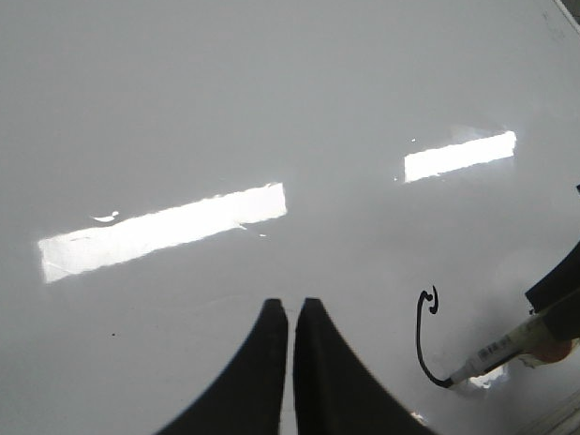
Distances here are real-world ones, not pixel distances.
point (221, 180) to point (385, 297) straight line: 143 millimeters
viewer distance to point (192, 34): 359 millimeters
distance from camera to point (385, 297): 332 millimeters
range point (7, 402) to point (218, 189): 161 millimeters
point (83, 263) distance from viewpoint: 253 millimeters
distance camera to point (218, 189): 310 millimeters
point (221, 180) depth: 314 millimeters
